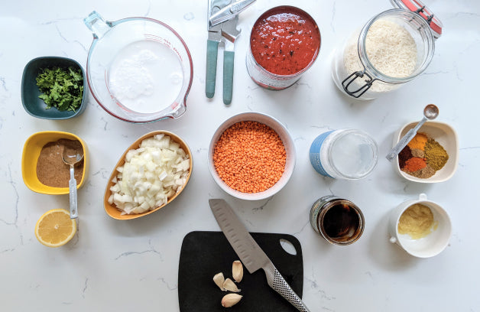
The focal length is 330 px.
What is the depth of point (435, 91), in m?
0.476
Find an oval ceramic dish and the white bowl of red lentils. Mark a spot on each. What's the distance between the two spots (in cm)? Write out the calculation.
Oval ceramic dish: at (121, 161), depth ≈ 42.9 cm
White bowl of red lentils: at (251, 156), depth ≈ 44.0 cm
Difference in the image plane ≈ 16.7 cm
Depth difference = 44.0 − 42.9 = 1.1 cm
Straight-line distance = √(difference in the image plane² + depth difference²) = √(16.7² + 1.1²) = 16.7 cm
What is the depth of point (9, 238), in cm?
45.7
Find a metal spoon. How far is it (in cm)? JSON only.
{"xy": [72, 183], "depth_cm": 42.1}
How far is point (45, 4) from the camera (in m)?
0.459
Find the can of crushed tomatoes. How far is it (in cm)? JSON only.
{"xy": [282, 47], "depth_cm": 41.2}
